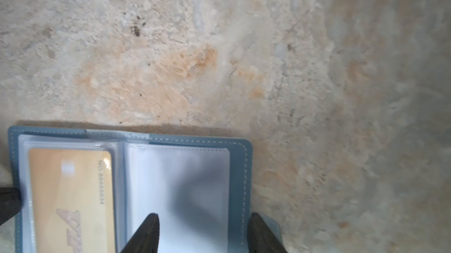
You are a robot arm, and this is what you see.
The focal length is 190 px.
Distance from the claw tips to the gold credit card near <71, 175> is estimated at 8.2 cm.
